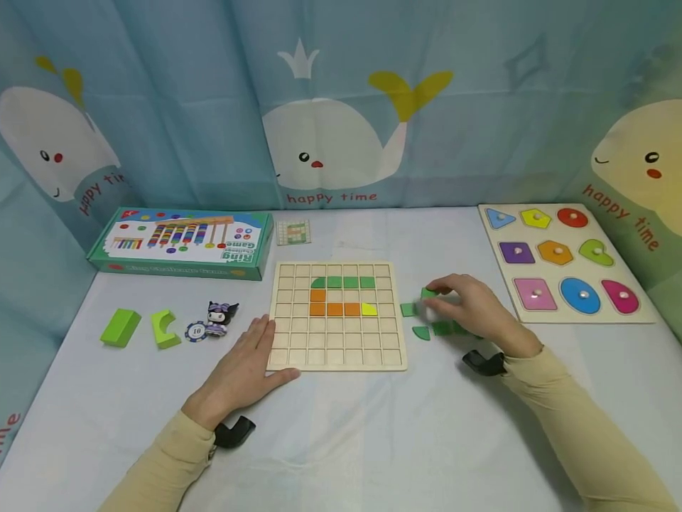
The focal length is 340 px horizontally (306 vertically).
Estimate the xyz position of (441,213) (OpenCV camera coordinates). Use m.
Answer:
(0.215, -0.102, 0.742)

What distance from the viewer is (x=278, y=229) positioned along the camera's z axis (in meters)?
0.699

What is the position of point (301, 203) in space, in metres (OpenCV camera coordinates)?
(-0.084, -0.123, 0.705)

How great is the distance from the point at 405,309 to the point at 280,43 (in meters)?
0.470

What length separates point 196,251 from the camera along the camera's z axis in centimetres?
60.2

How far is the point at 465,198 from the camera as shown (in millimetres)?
726

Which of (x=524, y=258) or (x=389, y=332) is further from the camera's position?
(x=524, y=258)

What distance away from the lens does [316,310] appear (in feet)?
1.909

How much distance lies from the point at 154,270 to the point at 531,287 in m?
0.680

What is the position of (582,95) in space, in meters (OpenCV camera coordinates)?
(0.363, -0.269, 0.527)

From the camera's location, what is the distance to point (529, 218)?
0.720m

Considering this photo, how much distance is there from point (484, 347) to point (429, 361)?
0.085 meters

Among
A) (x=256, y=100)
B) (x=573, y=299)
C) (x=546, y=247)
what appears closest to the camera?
(x=256, y=100)

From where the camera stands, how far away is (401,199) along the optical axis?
0.717 m

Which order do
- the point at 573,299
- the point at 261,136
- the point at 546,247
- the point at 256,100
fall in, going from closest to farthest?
1. the point at 256,100
2. the point at 261,136
3. the point at 573,299
4. the point at 546,247

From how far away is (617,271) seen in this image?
2.121 ft

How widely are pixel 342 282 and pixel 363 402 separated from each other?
8.81 inches

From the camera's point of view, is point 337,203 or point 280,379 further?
point 337,203

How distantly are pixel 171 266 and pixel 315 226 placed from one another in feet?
0.960

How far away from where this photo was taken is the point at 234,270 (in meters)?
0.603

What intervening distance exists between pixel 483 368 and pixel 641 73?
1.756 feet

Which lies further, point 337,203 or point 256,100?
point 337,203

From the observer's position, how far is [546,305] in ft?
1.959
